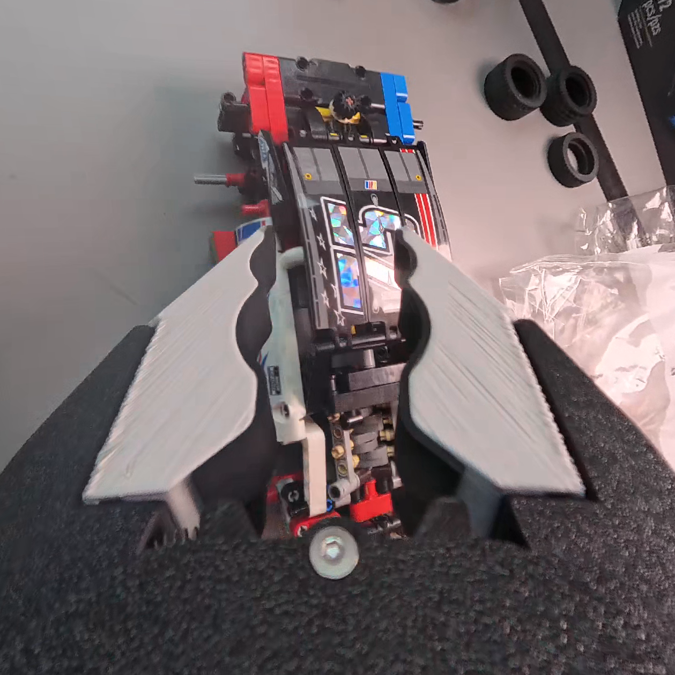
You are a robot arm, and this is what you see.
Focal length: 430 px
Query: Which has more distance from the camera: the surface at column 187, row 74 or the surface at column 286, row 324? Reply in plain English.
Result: The surface at column 187, row 74, by depth.
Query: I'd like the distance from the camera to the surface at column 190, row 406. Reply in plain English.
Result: Depth: 3.0 inches.
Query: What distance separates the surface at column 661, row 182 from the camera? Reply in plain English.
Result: It's about 15.3 inches away.
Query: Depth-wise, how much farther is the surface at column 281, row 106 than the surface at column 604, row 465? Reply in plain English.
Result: It's 4.6 inches deeper.
